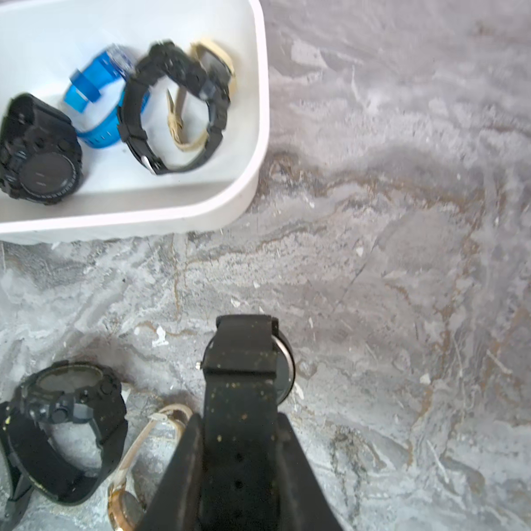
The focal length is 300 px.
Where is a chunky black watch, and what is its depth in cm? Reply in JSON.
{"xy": [168, 61], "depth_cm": 19.3}
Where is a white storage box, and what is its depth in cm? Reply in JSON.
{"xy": [17, 48], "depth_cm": 24.4}
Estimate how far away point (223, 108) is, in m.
0.206
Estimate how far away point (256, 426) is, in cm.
8.3
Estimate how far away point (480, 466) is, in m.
0.179
